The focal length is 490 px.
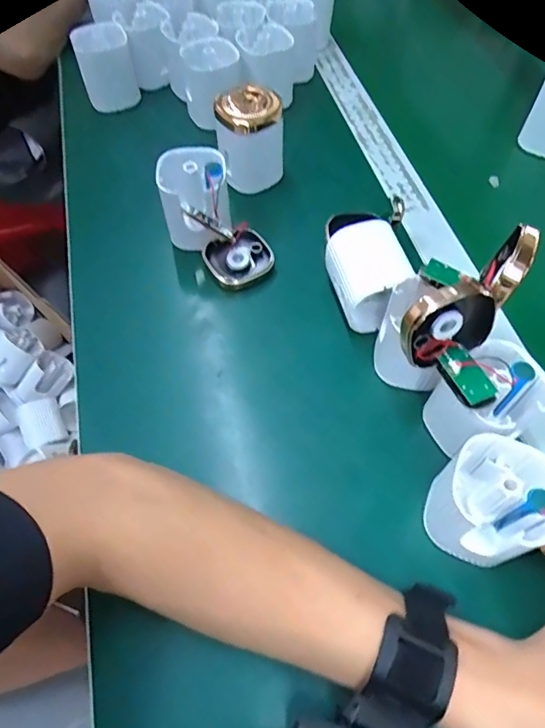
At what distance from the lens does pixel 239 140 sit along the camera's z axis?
42.5cm

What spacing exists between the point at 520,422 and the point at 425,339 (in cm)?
8.6

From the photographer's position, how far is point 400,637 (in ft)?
0.750

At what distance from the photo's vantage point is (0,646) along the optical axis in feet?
0.652

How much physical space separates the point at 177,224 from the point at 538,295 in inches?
13.14

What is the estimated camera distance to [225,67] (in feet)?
1.567

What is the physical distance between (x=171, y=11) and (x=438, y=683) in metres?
0.624

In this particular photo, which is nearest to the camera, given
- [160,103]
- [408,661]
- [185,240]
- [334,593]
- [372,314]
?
[408,661]

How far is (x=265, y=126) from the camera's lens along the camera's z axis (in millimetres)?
424

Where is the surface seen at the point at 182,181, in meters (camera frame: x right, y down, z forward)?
(-0.071, -0.145, 0.389)

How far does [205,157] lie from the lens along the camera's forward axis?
39.4cm

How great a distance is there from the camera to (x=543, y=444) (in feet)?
1.084

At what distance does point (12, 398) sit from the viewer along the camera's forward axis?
703 mm

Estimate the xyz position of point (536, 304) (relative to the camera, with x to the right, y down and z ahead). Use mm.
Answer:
(244, -55, 452)

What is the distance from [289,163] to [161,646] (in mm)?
419

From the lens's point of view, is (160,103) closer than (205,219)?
No

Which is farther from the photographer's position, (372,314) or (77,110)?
(77,110)

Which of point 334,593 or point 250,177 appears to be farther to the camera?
point 250,177

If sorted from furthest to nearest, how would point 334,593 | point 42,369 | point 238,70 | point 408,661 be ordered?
point 42,369, point 238,70, point 334,593, point 408,661

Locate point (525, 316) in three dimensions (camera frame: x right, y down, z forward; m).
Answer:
(0.234, -0.044, 0.454)

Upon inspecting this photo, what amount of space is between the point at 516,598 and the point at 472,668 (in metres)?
0.068

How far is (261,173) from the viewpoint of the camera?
1.470 feet

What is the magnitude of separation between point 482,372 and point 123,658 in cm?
25.4
